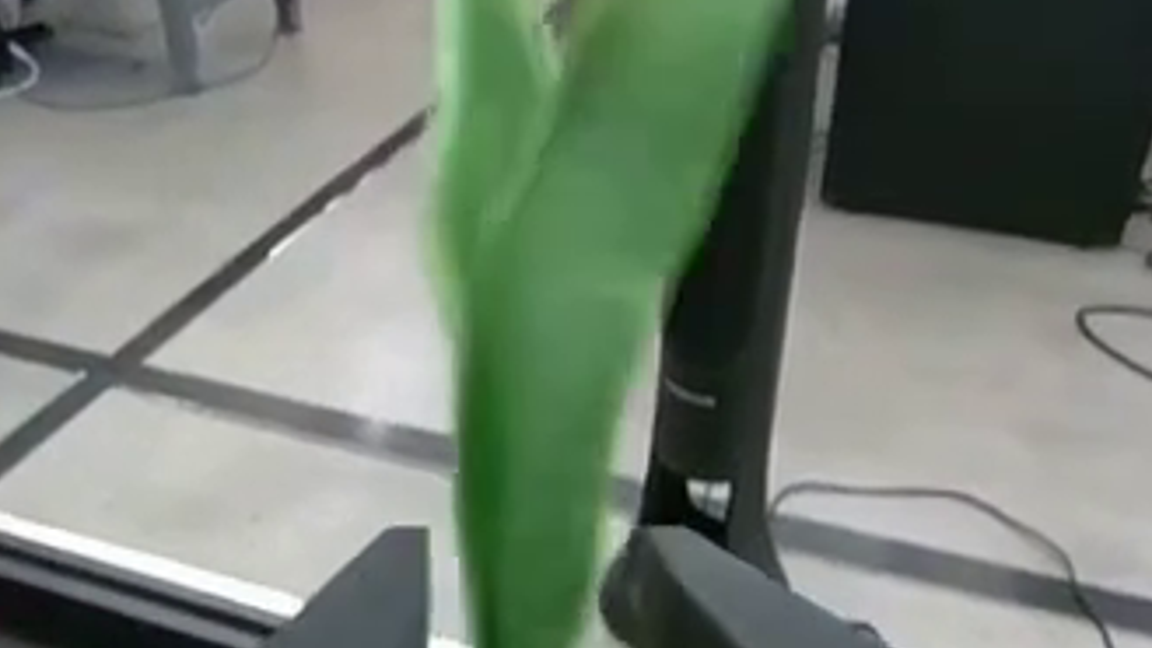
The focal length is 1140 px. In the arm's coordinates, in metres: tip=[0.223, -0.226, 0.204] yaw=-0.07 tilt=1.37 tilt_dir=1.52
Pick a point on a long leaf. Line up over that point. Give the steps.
Long leaf: pixel (565, 299)
Where the gripper would land: (564, 582)
Offset right in the image ≈ 0.000 m
Offset up in the image ≈ -0.004 m
Image right, in the arm's axes = (cos(yaw), sin(yaw)) = (cos(-0.07), sin(-0.07)) = (0.998, -0.070)
Image up, in the arm's axes = (-sin(yaw), cos(yaw)) = (0.070, 0.998)
Move = offset right × image right + offset up × image up = 0.000 × (0.998, -0.070) + (-0.004) × (0.070, 0.998) = (0.000, -0.004) m
New position = tip + move = (0.223, -0.226) + (0.000, -0.004) = (0.223, -0.230) m
Length of the move = √(0.000² + (-0.004)²) = 0.004 m
Lined up before moving (within 0.02 m)? 0.004 < 0.02, so yes
